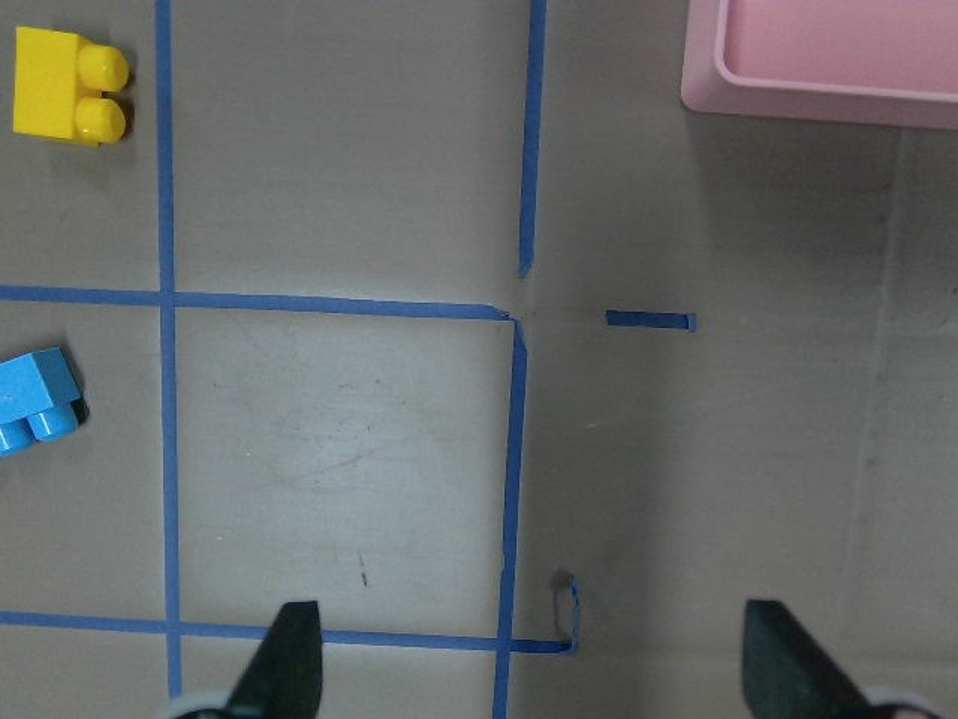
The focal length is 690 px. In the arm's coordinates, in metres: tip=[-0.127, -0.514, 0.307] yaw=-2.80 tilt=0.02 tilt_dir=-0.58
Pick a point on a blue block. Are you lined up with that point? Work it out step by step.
Blue block: at (38, 385)
Going straight down, the gripper lands at: (509, 399)
Offset right in the picture ≈ -0.304 m
Offset up in the picture ≈ 0.021 m
Picture right, in the arm's axes = (cos(yaw), sin(yaw)) = (cos(-2.80), sin(-2.80)) = (-0.942, -0.335)
Picture up, in the arm's axes = (-sin(yaw), cos(yaw)) = (0.335, -0.942)
Move = offset right × picture right + offset up × picture up = -0.304 × (-0.942, -0.335) + 0.021 × (0.335, -0.942) = (0.293, 0.082) m
New position = tip + move = (-0.127, -0.514) + (0.293, 0.082) = (0.166, -0.432) m
Length of the move = √(0.293² + 0.082²) = 0.304 m
Lined up (within 0.02 m)? 0.304 ≥ 0.02, so no
